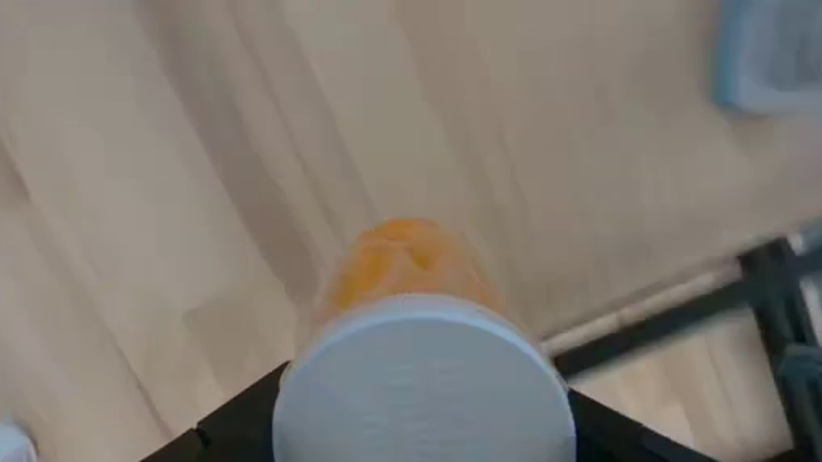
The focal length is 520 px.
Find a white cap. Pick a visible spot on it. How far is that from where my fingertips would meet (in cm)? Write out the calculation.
Where the fingertips would meet: pixel (407, 380), depth ~ 10.9 cm
White cap: pixel (422, 433), depth ~ 7.7 cm
Forward = object depth - fingertip depth = 7.7 - 10.9 = -3.2 cm
Right of the fingertips ~ -0.1 cm
Down from the fingertips ~ 0.2 cm
Distance = sqrt(forward**2 + right**2 + down**2) = sqrt((-3.2)**2 + (-0.1)**2 + 0.2**2) = 3.2 cm
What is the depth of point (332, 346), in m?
0.076
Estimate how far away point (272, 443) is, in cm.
7.7
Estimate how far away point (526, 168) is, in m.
0.176
